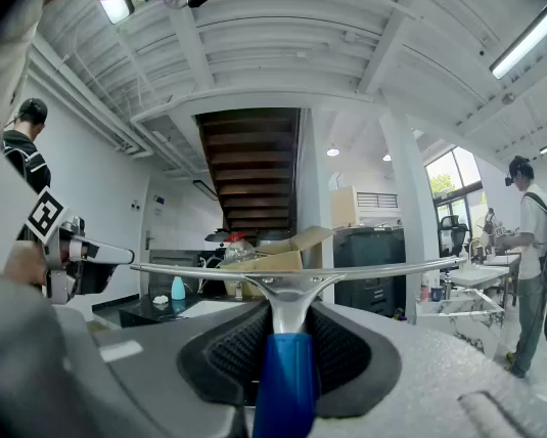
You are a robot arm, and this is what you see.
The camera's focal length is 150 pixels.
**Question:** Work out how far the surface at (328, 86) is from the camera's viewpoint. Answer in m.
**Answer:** 1.24 m

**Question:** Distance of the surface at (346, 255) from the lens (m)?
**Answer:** 1.24 m

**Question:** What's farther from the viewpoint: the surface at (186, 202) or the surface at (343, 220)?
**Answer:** The surface at (186, 202)

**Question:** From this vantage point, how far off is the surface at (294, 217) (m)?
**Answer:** 3.00 m

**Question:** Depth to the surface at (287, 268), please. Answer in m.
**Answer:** 0.93 m

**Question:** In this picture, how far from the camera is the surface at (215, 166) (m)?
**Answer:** 2.19 m

